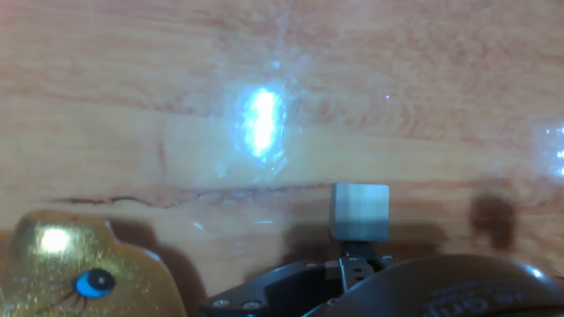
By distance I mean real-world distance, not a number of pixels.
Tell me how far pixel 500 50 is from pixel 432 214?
0.107m

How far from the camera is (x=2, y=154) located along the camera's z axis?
23.3 cm

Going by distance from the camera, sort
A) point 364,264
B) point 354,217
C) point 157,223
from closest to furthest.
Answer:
point 364,264
point 354,217
point 157,223

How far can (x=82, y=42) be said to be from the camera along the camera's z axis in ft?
0.776

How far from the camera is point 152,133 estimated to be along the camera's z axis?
235 mm

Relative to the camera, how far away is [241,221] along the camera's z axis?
23.3cm

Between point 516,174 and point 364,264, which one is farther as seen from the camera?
point 516,174

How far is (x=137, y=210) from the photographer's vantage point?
0.233 metres

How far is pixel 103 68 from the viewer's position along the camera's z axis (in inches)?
9.29

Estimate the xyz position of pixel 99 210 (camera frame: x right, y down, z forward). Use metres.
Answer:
(-0.109, 0.029, 0.232)

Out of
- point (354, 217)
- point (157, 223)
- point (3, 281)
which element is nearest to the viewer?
point (3, 281)

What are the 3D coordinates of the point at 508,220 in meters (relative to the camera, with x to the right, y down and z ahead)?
(0.130, 0.036, 0.236)

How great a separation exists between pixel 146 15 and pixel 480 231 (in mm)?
235

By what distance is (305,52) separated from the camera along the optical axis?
0.238 meters

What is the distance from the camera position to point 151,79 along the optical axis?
23.6 cm

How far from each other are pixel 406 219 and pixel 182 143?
13.9cm

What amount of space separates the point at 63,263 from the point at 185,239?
74 millimetres

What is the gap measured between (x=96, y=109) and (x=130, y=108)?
2.0 cm

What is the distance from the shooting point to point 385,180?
0.773ft

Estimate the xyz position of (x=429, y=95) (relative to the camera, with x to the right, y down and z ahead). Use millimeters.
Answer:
(85, -39, 238)

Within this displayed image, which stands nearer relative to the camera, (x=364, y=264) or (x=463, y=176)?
(x=364, y=264)

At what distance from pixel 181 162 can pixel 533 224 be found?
0.211 metres

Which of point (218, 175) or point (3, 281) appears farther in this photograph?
point (218, 175)
